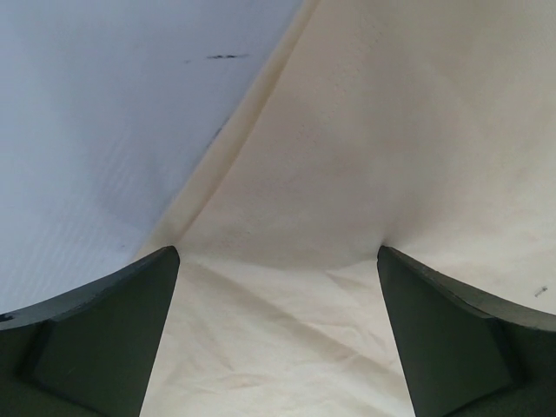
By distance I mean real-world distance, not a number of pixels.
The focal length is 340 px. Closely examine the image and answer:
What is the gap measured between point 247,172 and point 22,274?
12.5 centimetres

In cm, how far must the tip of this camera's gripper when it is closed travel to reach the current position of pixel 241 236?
1.5

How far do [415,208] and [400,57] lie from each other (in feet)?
0.206

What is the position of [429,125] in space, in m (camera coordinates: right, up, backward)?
(0.062, 0.034, -0.130)

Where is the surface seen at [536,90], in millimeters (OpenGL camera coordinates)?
(99, 45, -122)

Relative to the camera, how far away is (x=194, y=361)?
19.4cm

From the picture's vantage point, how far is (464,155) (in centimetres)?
13.5

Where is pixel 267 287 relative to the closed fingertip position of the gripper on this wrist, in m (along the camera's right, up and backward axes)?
(0.000, -0.020, -0.020)

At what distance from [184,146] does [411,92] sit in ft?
0.291

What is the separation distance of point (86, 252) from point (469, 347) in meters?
0.158

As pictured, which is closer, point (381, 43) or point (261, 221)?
point (381, 43)

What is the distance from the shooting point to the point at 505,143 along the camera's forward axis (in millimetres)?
132

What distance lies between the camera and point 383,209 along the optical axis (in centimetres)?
14.8

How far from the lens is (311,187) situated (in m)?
0.143

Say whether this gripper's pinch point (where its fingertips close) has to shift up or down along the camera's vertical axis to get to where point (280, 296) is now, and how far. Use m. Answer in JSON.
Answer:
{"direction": "down", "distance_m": 0.026}

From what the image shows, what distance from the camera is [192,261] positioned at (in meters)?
0.163

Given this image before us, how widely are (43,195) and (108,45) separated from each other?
2.80 inches

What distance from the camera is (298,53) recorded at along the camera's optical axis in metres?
0.118

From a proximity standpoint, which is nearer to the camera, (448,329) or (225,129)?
(448,329)

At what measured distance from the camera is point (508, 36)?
0.374 feet

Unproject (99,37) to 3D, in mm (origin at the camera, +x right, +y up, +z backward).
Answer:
(-59, 60, -116)

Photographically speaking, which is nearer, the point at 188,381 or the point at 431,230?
the point at 431,230

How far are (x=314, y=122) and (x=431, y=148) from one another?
1.93 inches

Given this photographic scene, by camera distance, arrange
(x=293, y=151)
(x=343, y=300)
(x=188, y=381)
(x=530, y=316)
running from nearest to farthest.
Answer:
(x=530, y=316) < (x=293, y=151) < (x=343, y=300) < (x=188, y=381)

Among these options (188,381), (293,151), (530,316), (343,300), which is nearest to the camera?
(530,316)

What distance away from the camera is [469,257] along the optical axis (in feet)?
0.525

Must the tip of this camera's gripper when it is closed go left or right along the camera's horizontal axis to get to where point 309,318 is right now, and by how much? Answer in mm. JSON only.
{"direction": "right", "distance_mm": 22}
